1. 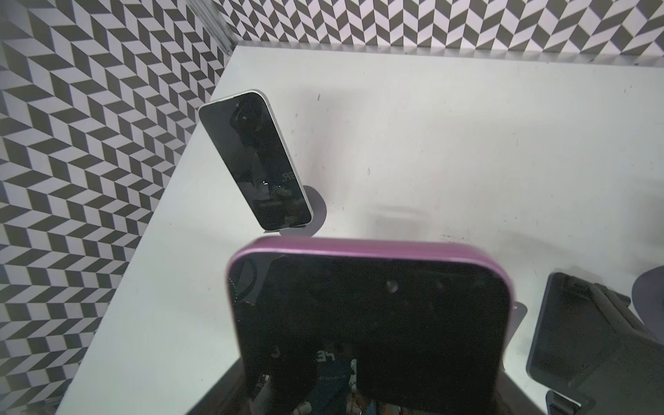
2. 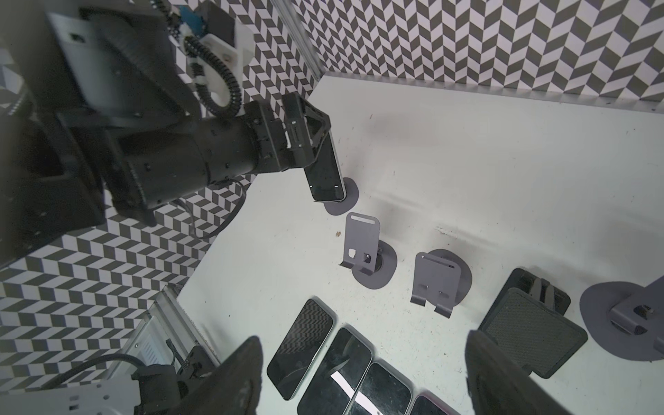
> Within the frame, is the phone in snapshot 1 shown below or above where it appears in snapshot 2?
Above
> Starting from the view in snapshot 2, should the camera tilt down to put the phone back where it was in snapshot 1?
Yes
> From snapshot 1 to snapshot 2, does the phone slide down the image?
Yes
